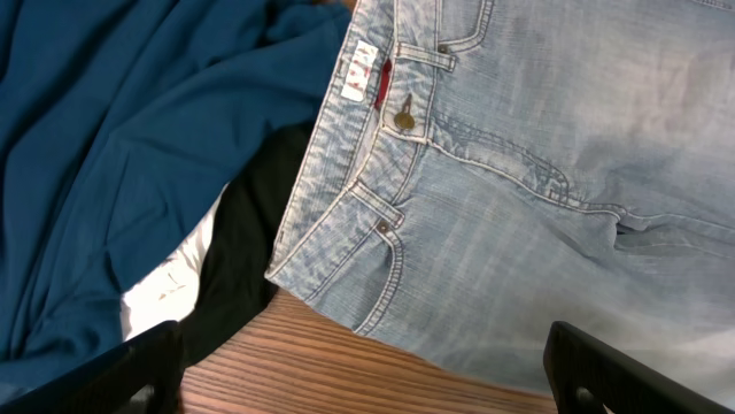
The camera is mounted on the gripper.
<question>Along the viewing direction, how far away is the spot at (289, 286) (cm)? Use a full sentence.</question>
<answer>Looking through the camera, the spot at (289, 286) is about 30.4 cm away.</answer>
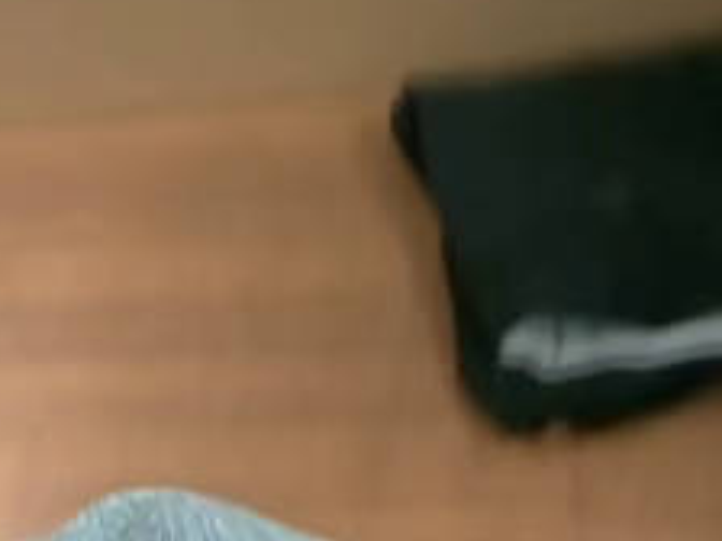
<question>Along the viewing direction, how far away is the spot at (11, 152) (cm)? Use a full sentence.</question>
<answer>Looking through the camera, the spot at (11, 152) is about 80.7 cm away.</answer>
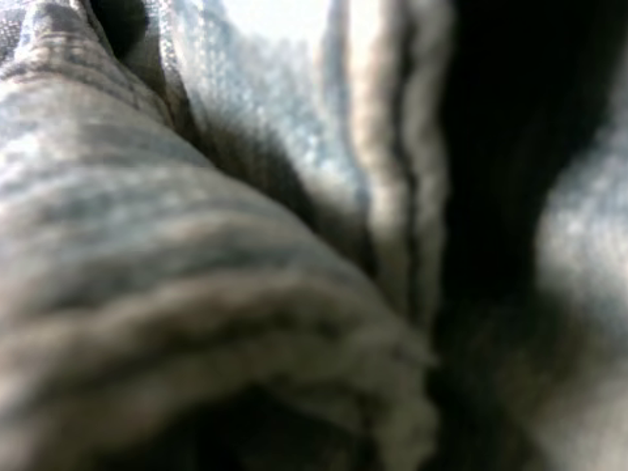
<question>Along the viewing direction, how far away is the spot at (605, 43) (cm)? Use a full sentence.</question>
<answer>Looking through the camera, the spot at (605, 43) is about 6.8 cm away.</answer>
